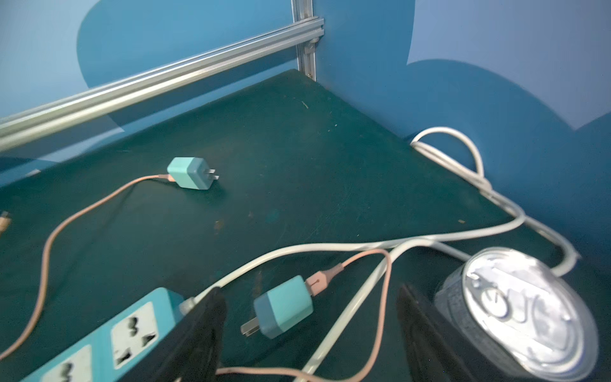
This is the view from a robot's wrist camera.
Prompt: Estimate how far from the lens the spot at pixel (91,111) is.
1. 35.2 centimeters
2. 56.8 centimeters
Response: 1

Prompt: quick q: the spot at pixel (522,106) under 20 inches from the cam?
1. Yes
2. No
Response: 1

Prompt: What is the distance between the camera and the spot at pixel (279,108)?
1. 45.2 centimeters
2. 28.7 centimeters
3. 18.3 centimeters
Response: 1

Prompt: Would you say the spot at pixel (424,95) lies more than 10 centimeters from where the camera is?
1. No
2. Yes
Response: 2

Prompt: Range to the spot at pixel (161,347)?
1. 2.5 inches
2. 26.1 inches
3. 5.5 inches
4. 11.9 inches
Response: 1

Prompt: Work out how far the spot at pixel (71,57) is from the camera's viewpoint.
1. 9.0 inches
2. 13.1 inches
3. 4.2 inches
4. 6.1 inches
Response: 2

